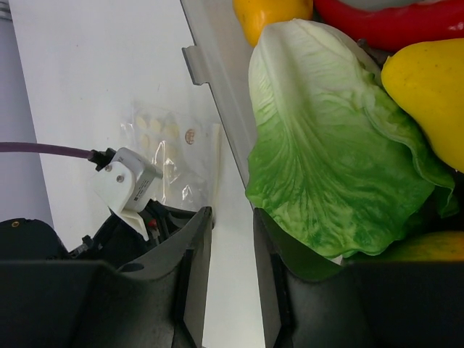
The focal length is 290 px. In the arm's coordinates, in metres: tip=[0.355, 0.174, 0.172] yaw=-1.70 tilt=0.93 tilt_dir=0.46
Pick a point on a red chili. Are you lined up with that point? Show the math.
Red chili: at (390, 29)
Where the gripper would land if it went straight down: (279, 196)
Error right in the picture: about 0.051 m
Error up in the picture: about 0.112 m
Picture right, in the arm's axes = (cos(yaw), sin(yaw)) = (cos(-1.70), sin(-1.70)) = (-0.129, -0.992)
Picture up, in the arm's axes = (-sin(yaw), cos(yaw)) = (0.992, -0.129)
Move = error right * picture right + error up * picture up = 0.051 * (-0.129, -0.992) + 0.112 * (0.992, -0.129) = (0.105, -0.065) m
New position = tip + move = (0.355, 0.174) + (0.105, -0.065) = (0.460, 0.109) m
Length of the move = sqrt(0.105^2 + (-0.065)^2) = 0.123 m
Lined up (within 0.02 m)? 0.123 >= 0.02, so no
